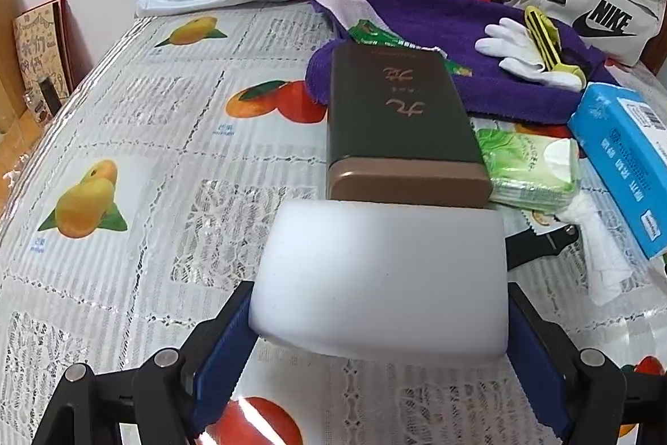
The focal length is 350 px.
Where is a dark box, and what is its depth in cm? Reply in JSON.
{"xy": [402, 124], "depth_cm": 17.5}
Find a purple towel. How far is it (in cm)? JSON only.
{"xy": [498, 84], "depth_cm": 26.7}
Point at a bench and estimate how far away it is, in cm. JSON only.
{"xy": [118, 254], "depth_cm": 16.5}
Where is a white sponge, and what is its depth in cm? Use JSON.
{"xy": [385, 277], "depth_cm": 10.2}
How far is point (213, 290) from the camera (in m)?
0.165
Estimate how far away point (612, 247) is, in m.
0.205
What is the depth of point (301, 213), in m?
0.117
